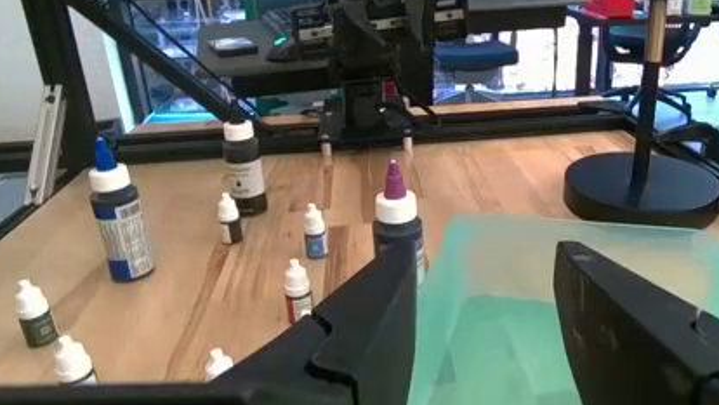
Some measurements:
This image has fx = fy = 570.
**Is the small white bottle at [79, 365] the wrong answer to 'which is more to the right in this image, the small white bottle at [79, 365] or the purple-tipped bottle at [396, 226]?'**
Yes.

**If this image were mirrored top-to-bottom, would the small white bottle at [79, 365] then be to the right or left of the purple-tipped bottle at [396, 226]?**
Left.

